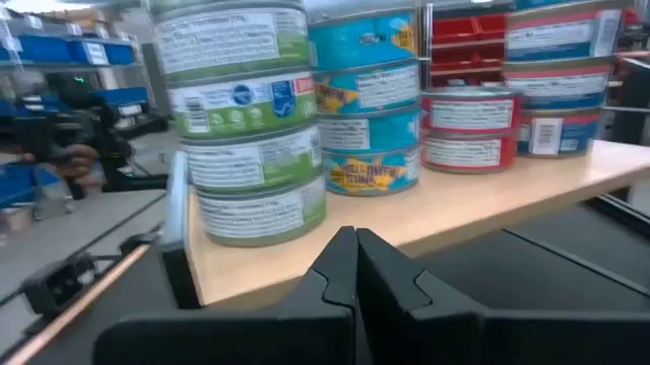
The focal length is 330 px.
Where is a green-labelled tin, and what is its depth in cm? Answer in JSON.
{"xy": [265, 161], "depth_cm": 18.2}
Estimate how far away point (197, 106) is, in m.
0.17
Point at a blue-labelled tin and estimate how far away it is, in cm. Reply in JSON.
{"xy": [376, 87], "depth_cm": 21.9}
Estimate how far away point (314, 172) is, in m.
0.20
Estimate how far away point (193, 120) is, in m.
0.18
